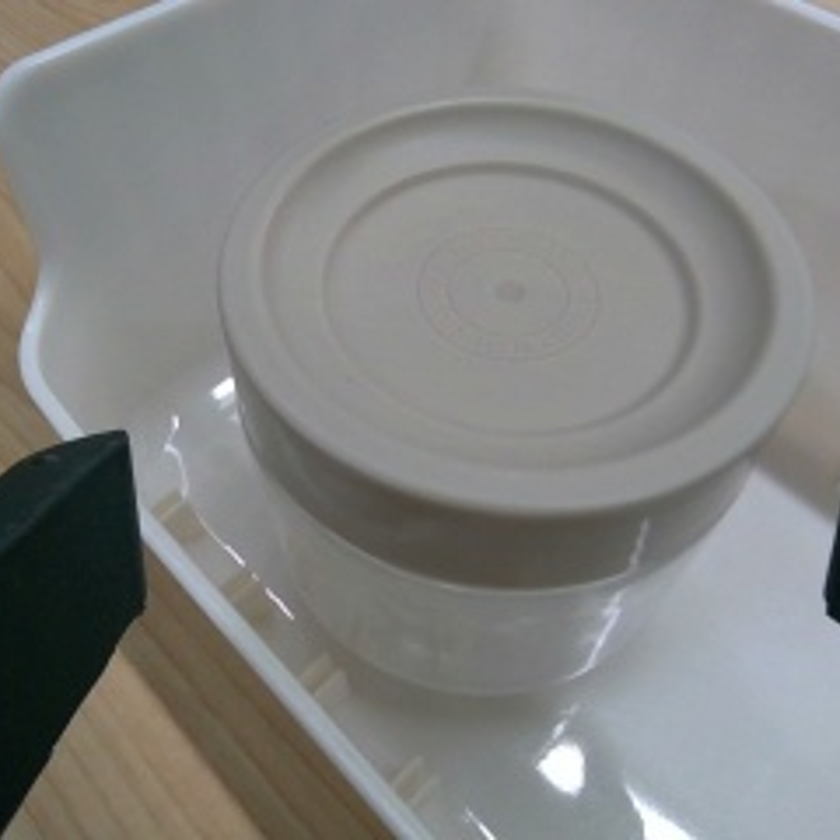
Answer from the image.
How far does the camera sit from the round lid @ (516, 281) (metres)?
I'd estimate 0.108 metres.
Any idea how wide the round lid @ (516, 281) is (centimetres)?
Looks like 7.5 centimetres.
